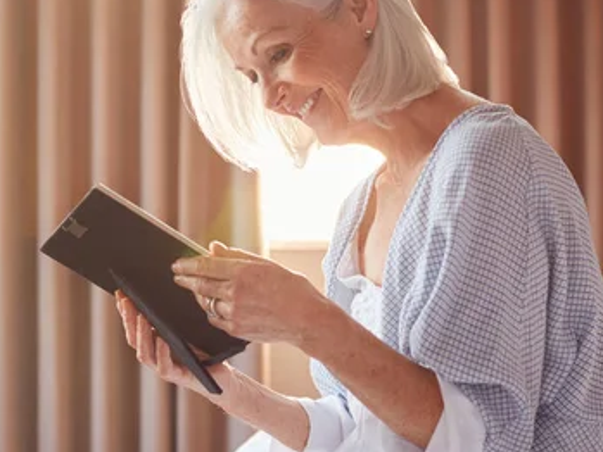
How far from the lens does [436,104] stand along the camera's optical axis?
4.36 ft

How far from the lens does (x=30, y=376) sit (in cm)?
276

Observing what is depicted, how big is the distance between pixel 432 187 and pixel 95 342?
1.70m

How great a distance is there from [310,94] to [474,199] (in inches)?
13.4

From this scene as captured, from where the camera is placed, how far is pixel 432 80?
1.32m

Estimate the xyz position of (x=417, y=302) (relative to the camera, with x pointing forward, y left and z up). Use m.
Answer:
(1.12, -0.12, -0.08)

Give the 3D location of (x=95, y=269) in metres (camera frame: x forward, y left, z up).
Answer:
(1.33, 0.26, -0.06)

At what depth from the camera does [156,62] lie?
8.90 ft

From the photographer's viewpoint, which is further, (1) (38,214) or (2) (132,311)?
(1) (38,214)

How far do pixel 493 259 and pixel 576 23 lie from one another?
2.02 meters

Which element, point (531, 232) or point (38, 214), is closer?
point (531, 232)

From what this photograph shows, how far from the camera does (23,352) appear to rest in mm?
2746

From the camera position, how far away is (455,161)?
1.16 meters

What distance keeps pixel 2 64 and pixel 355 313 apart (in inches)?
62.0

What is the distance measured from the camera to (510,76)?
9.36 ft

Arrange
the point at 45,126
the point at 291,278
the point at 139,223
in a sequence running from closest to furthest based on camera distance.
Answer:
1. the point at 291,278
2. the point at 139,223
3. the point at 45,126

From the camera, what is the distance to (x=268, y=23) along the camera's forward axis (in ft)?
4.36

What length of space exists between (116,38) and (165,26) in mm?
129

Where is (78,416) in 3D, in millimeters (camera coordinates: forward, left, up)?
(2774, 584, -500)

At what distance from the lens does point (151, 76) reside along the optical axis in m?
2.71

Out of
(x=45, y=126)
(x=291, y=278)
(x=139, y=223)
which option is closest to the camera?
(x=291, y=278)

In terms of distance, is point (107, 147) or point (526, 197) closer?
point (526, 197)

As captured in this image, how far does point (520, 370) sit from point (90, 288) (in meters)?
1.82
